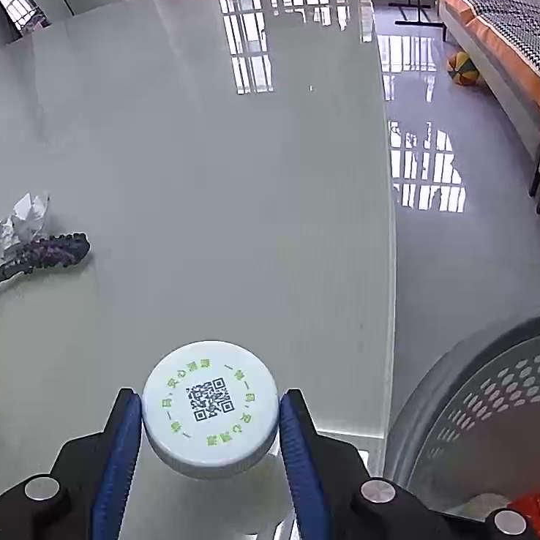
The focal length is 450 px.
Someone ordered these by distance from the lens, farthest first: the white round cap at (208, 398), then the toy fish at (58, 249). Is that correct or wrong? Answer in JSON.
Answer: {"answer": "wrong"}
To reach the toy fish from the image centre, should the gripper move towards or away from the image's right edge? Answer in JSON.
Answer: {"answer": "away from"}
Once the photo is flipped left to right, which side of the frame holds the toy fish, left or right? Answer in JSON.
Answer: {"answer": "right"}
